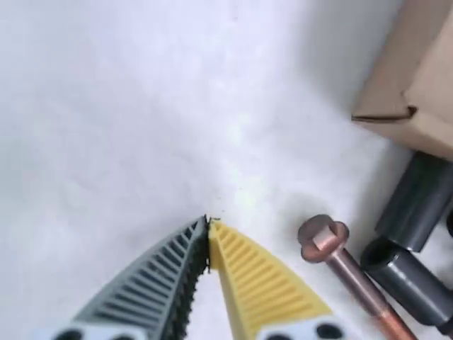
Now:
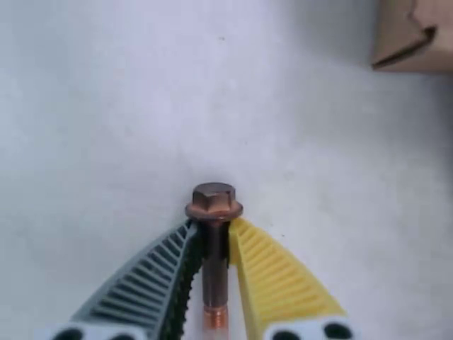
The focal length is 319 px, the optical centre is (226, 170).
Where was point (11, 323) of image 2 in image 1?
out of view
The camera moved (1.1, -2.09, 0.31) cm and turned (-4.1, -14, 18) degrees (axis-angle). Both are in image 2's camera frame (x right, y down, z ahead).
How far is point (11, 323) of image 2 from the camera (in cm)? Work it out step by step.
In image 1: out of view, so can't triangulate
Depth by eye ≈ 15.0 cm
